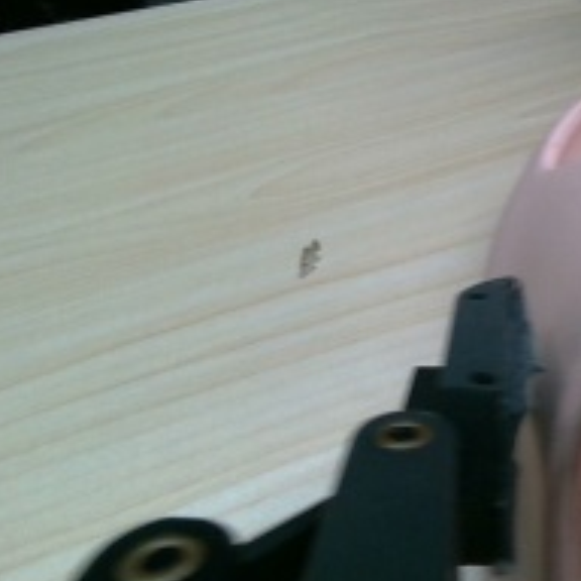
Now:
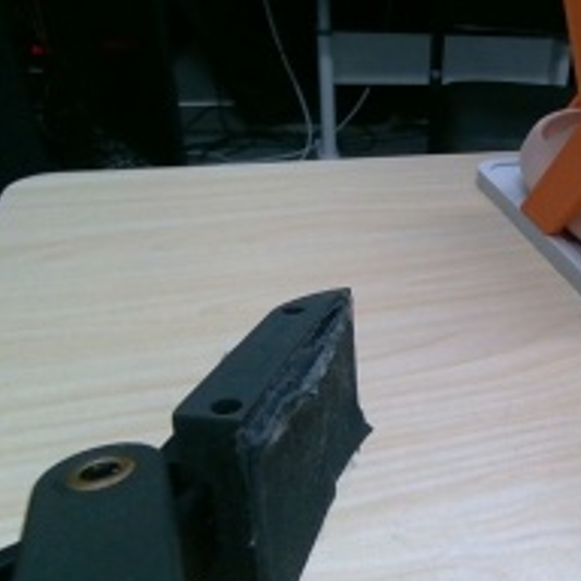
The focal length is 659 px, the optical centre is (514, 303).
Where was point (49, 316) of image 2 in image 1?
[46, 230]
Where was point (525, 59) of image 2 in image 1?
out of view
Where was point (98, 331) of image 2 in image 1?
[119, 242]
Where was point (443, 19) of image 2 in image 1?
out of view
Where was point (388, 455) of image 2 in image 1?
out of view
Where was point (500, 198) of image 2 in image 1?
out of view
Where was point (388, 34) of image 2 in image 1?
out of view
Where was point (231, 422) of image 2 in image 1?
on the gripper
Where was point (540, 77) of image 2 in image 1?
out of view
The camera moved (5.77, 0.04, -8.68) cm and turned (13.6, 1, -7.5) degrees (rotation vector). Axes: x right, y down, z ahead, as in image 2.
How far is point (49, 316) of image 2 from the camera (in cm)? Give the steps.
In image 1: (46, 230)
Lens distortion: too large to triangulate
Depth by eye ≈ 29.2 cm
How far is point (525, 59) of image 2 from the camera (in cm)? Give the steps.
In image 1: out of view, so can't triangulate
Depth by eye ≈ 200.3 cm
